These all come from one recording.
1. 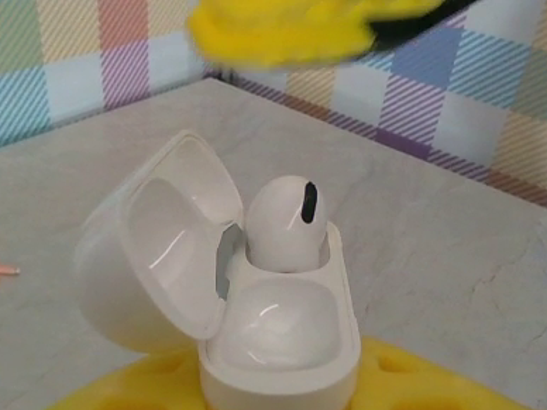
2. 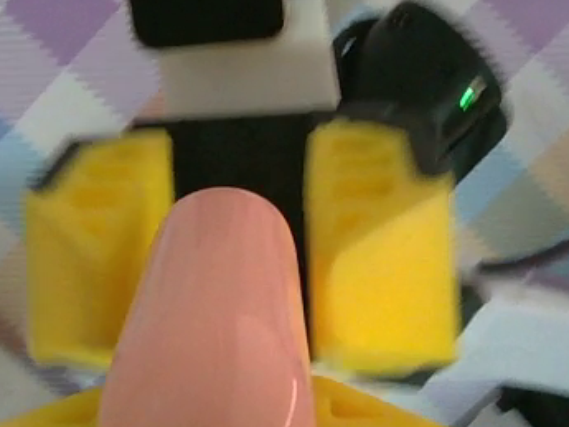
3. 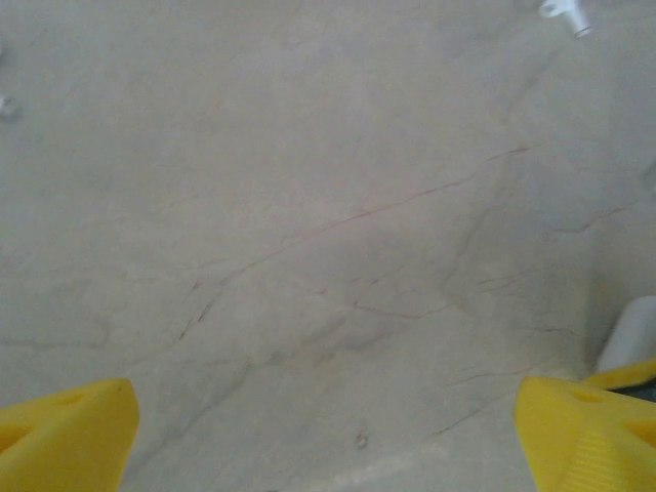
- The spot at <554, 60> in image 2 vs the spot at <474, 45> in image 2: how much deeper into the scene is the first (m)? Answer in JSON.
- {"result_m": 0.470}
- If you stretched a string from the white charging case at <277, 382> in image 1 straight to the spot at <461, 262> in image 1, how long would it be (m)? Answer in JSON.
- {"result_m": 0.528}
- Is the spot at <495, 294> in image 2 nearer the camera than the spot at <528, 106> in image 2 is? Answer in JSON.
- {"result": true}
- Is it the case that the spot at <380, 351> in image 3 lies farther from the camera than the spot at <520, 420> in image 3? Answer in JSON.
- {"result": true}
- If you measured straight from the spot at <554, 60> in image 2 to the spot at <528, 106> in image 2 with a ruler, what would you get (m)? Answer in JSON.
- {"result_m": 0.054}
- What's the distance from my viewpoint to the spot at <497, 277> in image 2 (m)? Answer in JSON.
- {"result_m": 0.353}
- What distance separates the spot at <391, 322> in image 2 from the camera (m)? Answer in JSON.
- {"result_m": 0.103}
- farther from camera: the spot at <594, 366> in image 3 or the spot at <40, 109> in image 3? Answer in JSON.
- {"result": "spot at <594, 366> in image 3"}
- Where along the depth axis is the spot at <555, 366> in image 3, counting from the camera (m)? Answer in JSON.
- {"result_m": 0.193}
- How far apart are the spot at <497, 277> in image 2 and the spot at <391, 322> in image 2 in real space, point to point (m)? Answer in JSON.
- {"result_m": 0.267}
